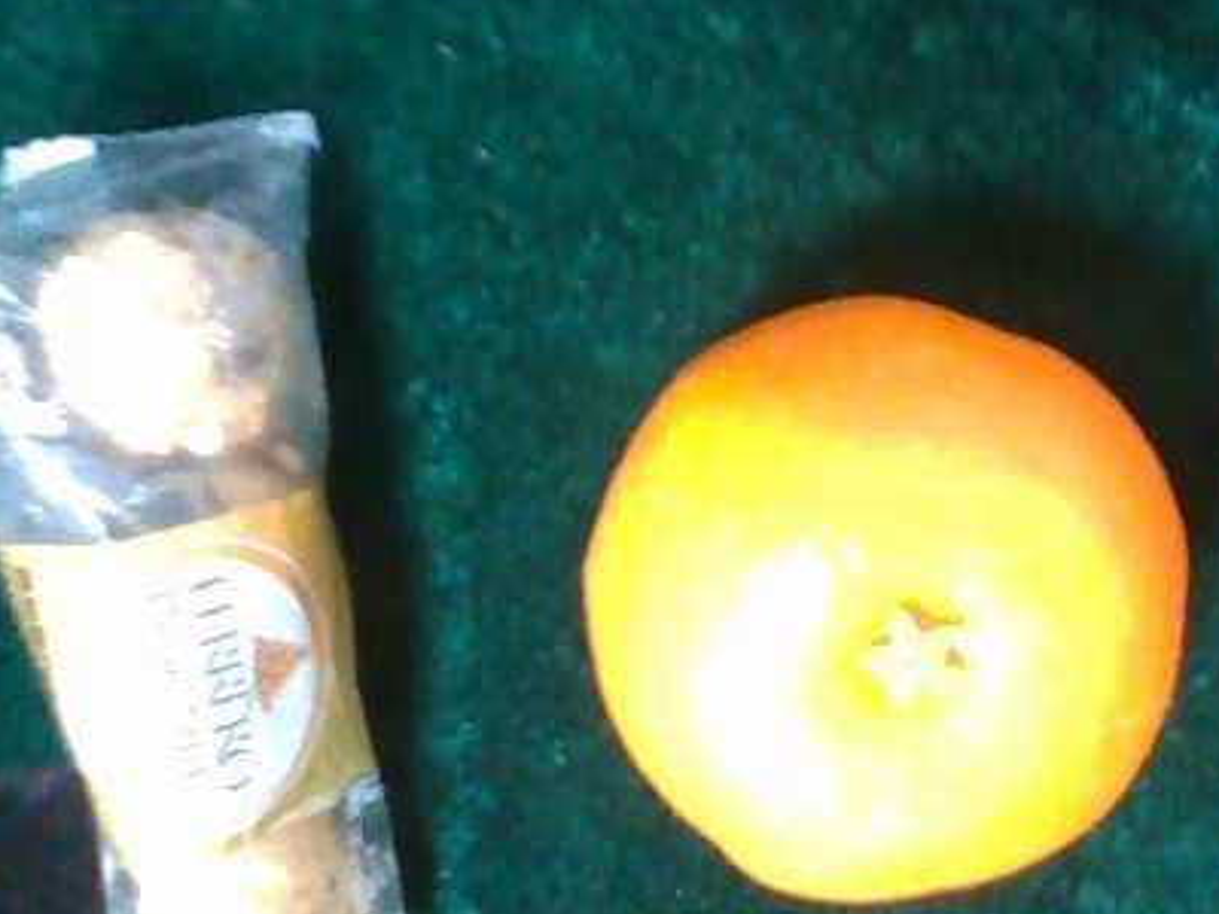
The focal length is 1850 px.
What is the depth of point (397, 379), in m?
0.248
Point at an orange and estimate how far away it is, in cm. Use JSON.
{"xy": [885, 562], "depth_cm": 20.3}
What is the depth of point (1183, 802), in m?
0.271
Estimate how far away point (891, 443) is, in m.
0.207
